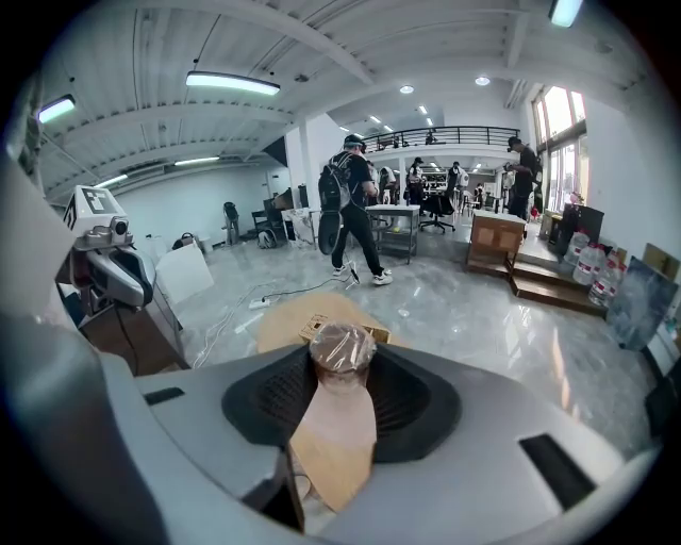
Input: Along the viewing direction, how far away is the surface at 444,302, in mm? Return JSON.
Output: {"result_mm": 1418}
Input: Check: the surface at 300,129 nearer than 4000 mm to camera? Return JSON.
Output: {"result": true}
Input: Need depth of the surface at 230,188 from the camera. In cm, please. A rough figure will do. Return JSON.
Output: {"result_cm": 469}
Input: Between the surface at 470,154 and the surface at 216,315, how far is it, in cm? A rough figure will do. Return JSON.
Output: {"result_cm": 931}
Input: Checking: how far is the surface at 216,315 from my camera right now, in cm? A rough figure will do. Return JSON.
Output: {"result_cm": 151}
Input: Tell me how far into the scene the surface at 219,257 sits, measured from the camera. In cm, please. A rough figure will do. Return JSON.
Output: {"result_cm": 357}
